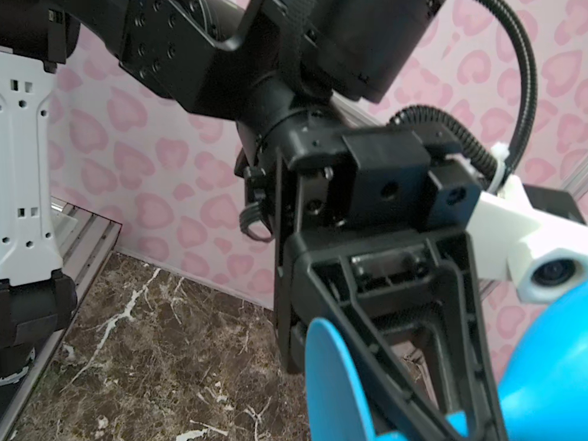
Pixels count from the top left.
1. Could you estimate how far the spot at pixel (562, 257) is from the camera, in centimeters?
16.2 centimeters
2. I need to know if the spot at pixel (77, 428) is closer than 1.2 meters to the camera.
Yes
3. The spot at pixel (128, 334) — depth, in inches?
24.5 inches
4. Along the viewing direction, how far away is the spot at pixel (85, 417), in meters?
0.505 meters
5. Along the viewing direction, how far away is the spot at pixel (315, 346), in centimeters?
13.2 centimeters
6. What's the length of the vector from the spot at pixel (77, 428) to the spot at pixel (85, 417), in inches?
0.6 inches
